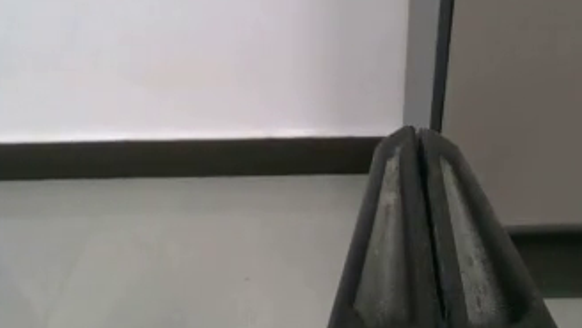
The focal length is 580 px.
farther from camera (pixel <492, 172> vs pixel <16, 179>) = Pixel <16, 179>.
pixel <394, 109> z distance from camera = 52.4cm.
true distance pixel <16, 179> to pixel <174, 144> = 16.5cm.
